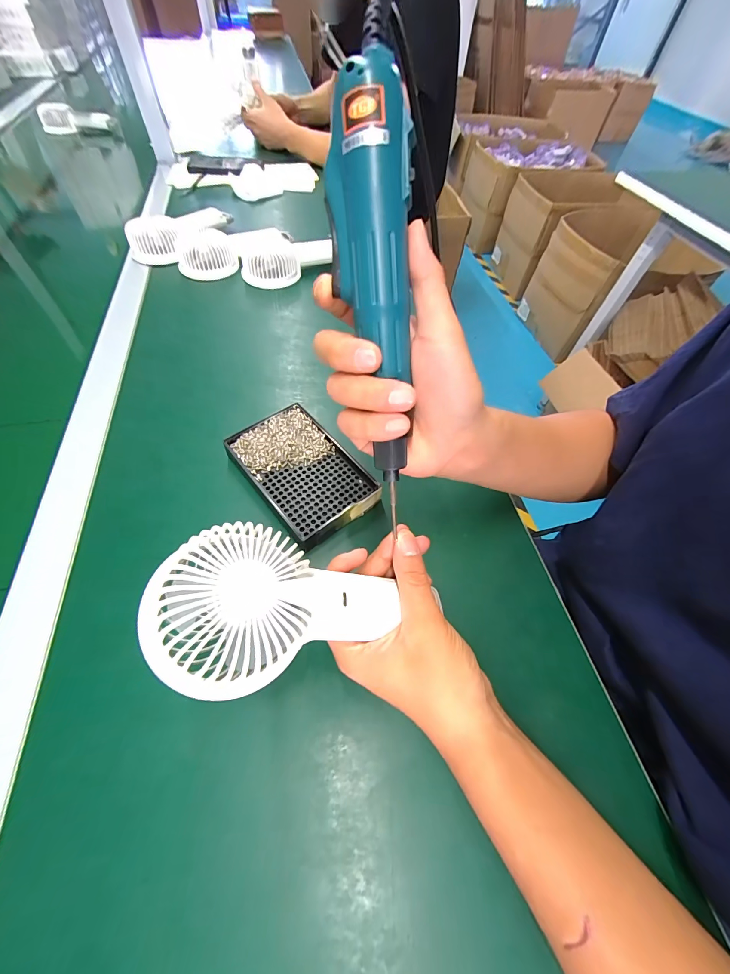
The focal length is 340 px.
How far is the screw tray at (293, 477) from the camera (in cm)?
33.0
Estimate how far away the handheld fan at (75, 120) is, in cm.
84.5
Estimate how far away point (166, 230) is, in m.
0.532
